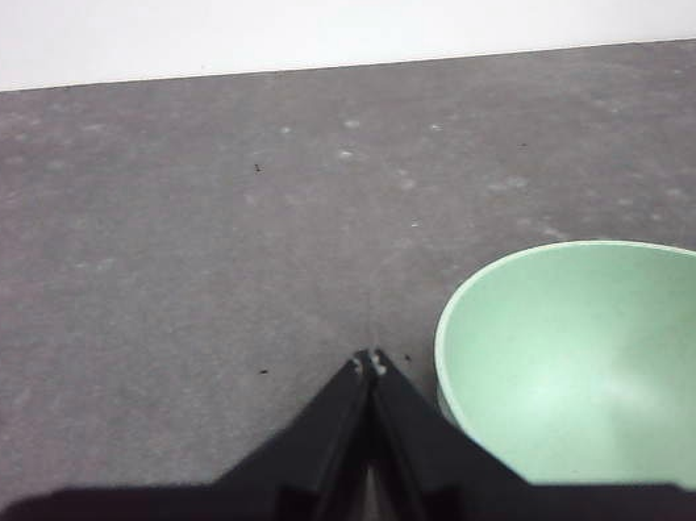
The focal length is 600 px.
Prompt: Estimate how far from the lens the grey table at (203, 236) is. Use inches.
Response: 16.8 inches

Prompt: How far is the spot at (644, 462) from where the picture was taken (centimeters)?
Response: 24.3 centimeters

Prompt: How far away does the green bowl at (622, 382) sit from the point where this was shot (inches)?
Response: 10.4 inches

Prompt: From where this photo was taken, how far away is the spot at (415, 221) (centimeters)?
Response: 43.2 centimeters

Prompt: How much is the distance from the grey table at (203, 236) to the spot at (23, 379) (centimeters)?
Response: 15.1 centimeters

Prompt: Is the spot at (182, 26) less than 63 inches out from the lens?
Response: Yes

